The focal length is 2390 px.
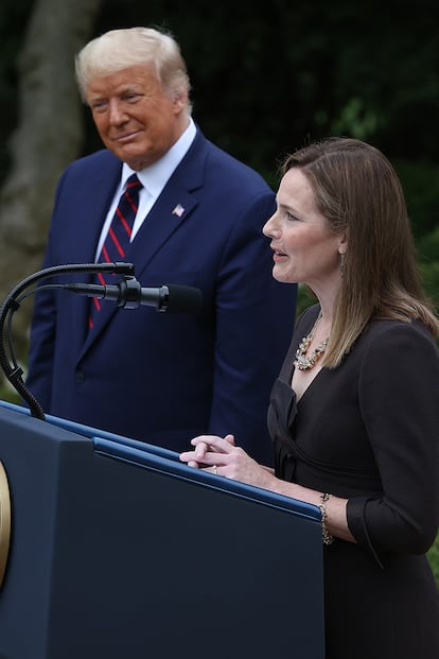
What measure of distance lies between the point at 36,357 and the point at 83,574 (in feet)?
13.5

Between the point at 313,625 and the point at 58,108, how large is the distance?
17.9 m

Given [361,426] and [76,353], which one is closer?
[361,426]

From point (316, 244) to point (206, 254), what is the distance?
6.76 feet

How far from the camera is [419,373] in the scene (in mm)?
4219

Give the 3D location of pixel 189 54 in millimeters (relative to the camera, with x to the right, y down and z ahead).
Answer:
(-280, -2545, 22109)

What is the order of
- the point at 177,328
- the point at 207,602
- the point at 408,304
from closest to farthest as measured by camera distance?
1. the point at 207,602
2. the point at 408,304
3. the point at 177,328

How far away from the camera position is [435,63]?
2000 centimetres

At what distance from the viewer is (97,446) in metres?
3.55

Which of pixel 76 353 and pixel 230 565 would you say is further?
pixel 76 353

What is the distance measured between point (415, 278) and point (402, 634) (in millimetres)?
705

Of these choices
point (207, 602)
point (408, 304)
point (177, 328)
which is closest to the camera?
point (207, 602)

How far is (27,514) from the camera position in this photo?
3.62 meters

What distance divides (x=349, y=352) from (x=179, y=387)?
236 centimetres

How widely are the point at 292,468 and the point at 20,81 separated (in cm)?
1779

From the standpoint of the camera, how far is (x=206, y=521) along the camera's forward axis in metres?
3.75

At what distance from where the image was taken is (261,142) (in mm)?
24422

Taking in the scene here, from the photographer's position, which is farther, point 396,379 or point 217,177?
point 217,177

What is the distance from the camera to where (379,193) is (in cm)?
452

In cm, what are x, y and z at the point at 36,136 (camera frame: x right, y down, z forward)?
(-167, -176, 2175)

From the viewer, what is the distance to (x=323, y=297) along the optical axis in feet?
15.6

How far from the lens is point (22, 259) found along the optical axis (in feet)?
67.2

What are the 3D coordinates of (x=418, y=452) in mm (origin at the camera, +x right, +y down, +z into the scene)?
(349, 216, 4184)
